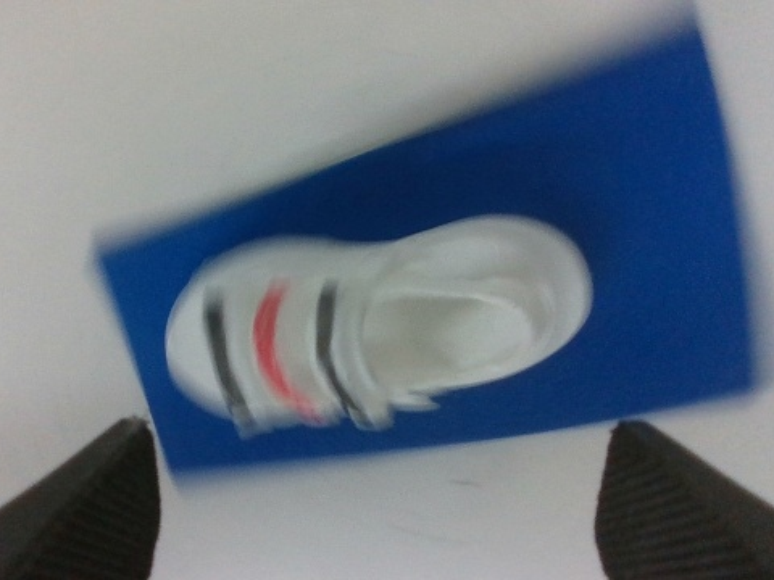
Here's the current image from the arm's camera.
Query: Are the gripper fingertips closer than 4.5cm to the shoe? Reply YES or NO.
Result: NO.
